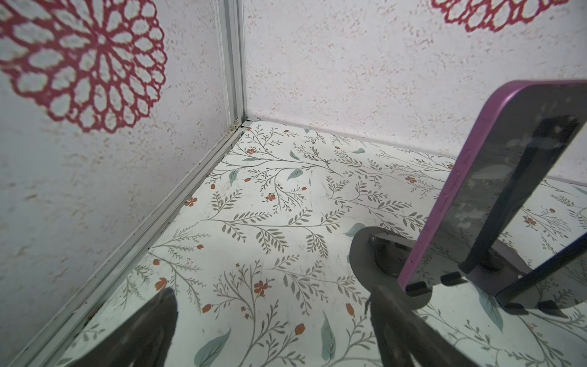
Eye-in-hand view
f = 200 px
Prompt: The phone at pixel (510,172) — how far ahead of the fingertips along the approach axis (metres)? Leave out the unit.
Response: 0.044

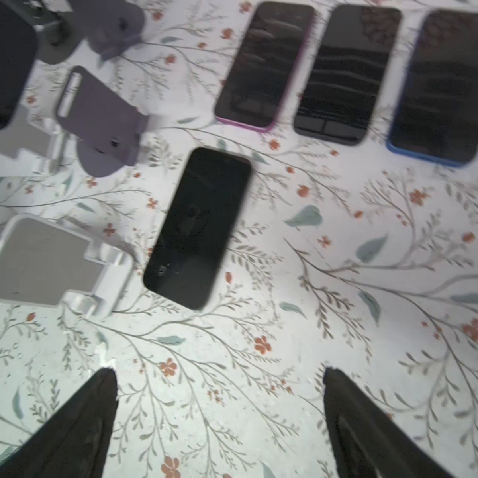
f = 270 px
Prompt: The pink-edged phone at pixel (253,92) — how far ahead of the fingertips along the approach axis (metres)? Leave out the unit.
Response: 0.255

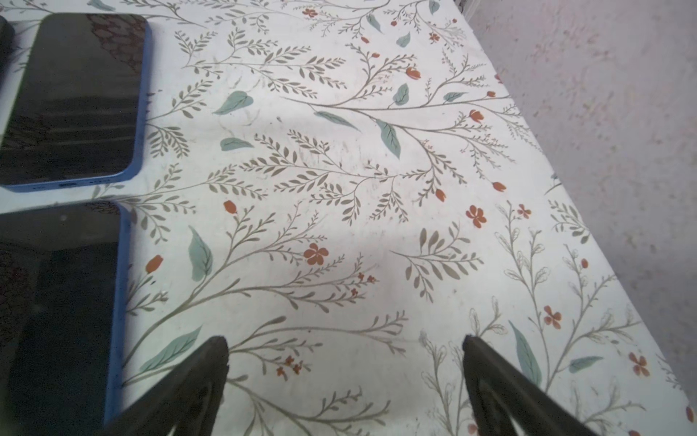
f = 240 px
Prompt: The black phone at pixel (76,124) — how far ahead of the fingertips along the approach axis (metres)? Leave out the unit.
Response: 0.106

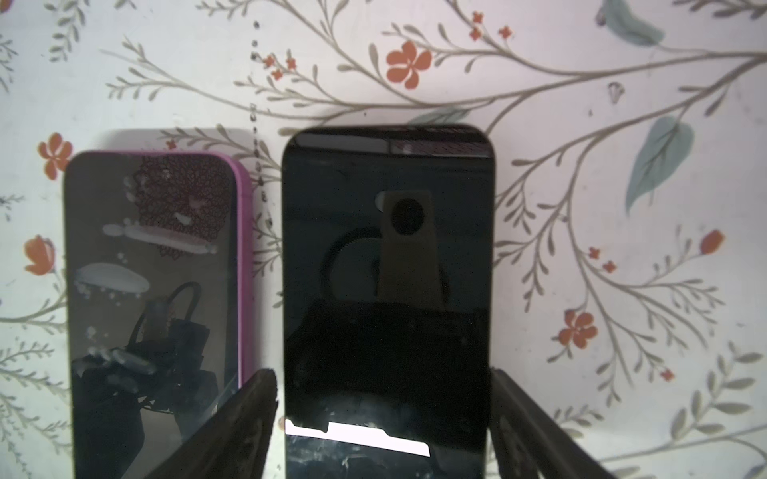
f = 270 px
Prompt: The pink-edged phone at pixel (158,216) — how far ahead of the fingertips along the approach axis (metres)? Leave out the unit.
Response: 0.027

